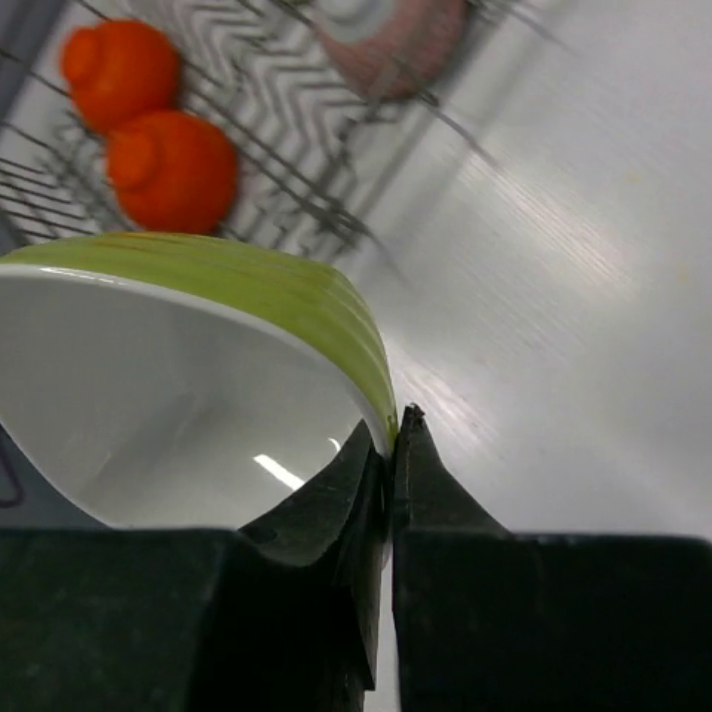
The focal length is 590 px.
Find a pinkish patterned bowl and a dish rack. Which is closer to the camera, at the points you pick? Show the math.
Pinkish patterned bowl: pixel (365, 33), depth ≈ 38.5 cm
Dish rack: pixel (322, 149), depth ≈ 46.3 cm
Comparison: 38.5 < 46.3
Answer: pinkish patterned bowl
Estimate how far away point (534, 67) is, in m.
0.393
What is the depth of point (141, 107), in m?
0.508
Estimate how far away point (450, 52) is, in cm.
41.0
